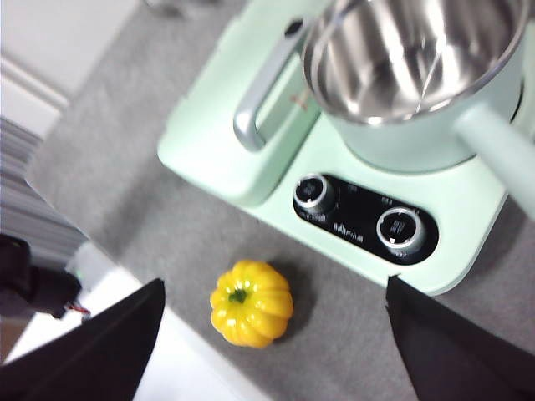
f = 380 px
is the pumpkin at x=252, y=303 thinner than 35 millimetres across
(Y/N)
N.
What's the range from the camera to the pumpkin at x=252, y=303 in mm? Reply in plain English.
Around 350 millimetres.
